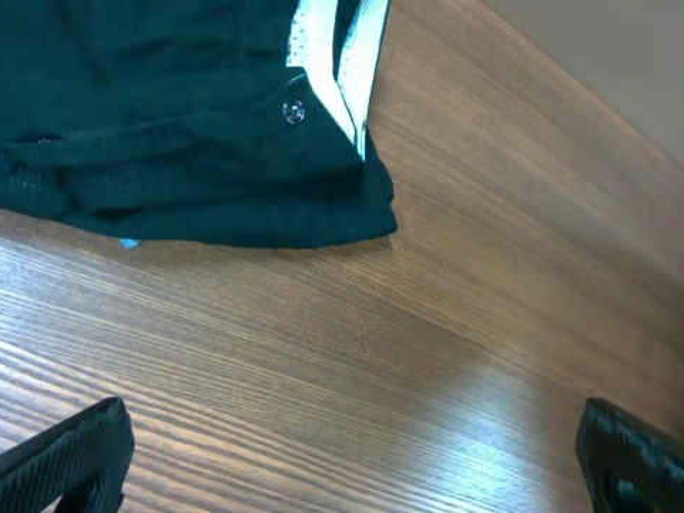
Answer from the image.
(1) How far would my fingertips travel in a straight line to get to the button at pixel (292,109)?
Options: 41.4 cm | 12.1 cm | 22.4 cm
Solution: 22.4 cm
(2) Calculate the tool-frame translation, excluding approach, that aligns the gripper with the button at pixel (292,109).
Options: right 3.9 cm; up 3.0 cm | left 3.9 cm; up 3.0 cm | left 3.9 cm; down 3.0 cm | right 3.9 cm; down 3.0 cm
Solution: left 3.9 cm; up 3.0 cm
